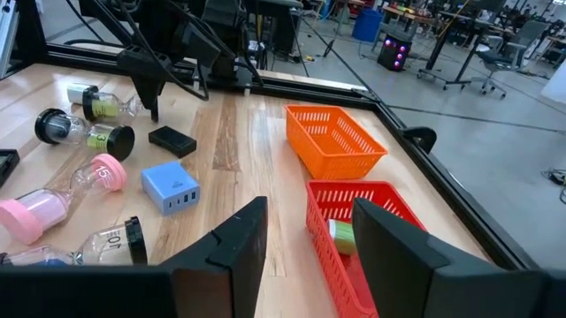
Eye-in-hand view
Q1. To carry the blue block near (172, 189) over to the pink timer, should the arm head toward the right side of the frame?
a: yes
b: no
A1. b

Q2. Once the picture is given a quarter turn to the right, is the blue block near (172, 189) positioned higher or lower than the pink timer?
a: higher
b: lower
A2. b

